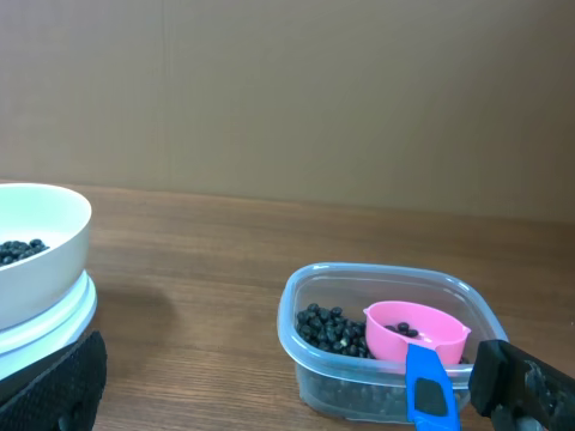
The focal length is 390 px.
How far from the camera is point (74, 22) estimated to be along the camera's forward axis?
0.543 metres

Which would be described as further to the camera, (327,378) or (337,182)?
(337,182)

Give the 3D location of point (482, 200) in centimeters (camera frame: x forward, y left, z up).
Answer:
(62.0, -31.5, 2.4)

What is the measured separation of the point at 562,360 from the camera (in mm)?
350

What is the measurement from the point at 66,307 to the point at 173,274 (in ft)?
0.401

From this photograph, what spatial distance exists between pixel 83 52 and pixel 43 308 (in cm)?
41.5

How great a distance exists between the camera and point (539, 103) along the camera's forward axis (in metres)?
0.551

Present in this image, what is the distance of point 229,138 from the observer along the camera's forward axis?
0.601 meters

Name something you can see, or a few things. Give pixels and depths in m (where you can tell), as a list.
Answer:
- pink scoop (413, 329)
- bowl (24, 269): 0.267 m

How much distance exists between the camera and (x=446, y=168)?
1.972 feet

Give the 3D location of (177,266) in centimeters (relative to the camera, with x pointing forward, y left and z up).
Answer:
(44.9, 12.6, -5.9)

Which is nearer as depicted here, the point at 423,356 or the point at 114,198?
the point at 423,356

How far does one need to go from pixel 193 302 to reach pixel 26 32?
471mm

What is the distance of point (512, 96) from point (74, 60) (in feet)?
2.083

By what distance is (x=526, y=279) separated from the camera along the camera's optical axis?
1.544 ft

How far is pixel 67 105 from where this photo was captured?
596mm

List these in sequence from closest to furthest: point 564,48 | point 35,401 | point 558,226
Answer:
point 35,401
point 564,48
point 558,226

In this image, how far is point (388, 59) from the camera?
0.538 metres
